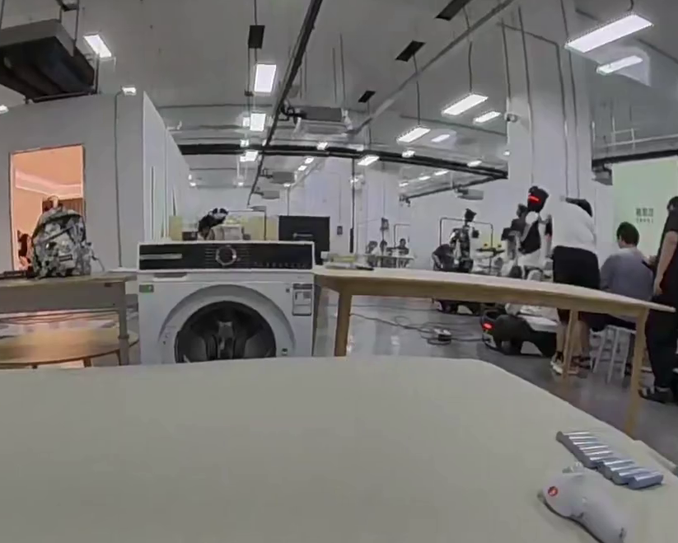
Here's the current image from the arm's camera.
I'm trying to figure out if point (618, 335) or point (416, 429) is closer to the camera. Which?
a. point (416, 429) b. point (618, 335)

a

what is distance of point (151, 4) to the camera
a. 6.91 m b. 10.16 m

a

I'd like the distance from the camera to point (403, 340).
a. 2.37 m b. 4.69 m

b

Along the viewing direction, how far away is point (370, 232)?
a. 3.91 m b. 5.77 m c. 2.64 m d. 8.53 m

d

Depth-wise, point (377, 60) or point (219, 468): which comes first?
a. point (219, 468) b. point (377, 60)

a

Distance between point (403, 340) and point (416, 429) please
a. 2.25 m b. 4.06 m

b

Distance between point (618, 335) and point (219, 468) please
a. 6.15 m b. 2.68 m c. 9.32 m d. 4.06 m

d

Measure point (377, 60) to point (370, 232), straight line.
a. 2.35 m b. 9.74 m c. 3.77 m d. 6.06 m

c

